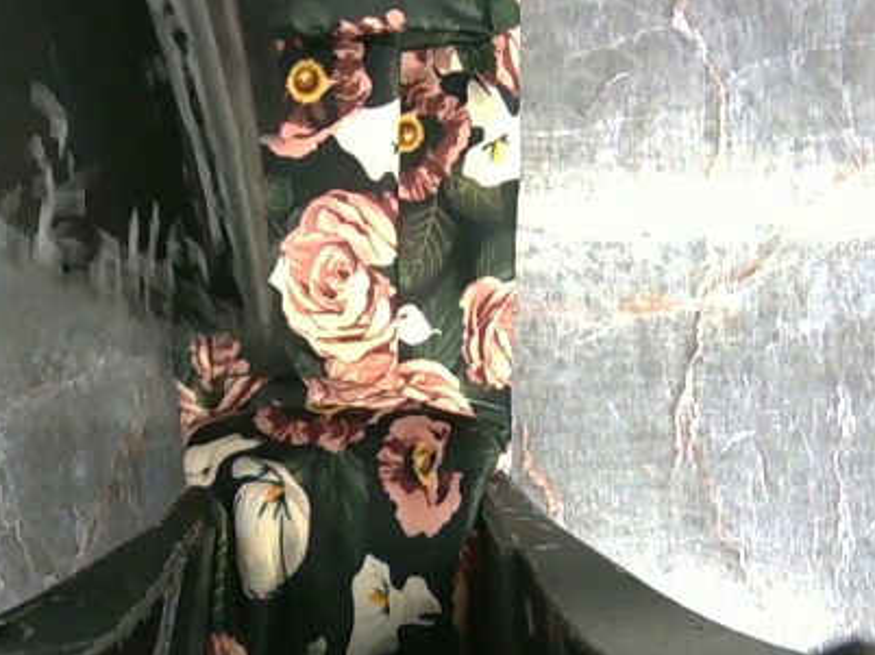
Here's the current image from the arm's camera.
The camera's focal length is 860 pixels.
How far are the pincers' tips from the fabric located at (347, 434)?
19 millimetres

